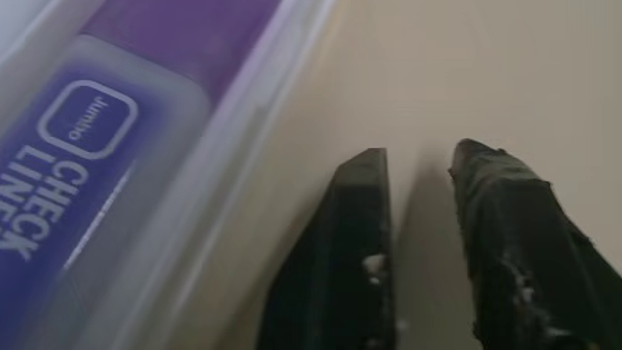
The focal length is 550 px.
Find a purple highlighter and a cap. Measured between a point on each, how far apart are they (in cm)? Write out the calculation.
Purple highlighter: pixel (76, 176), depth ~ 7.6 cm
Cap: pixel (192, 7), depth ~ 9.8 cm
Difference in the image plane ~ 3.0 cm
Depth difference = 9.8 - 7.6 = 2.2 cm
Total distance = sqrt(difference in the image plane**2 + depth difference**2) = sqrt(3.0**2 + 2.2**2) = 3.7 cm
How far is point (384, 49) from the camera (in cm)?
12.5
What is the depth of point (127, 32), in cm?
9.2
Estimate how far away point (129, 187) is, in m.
0.081
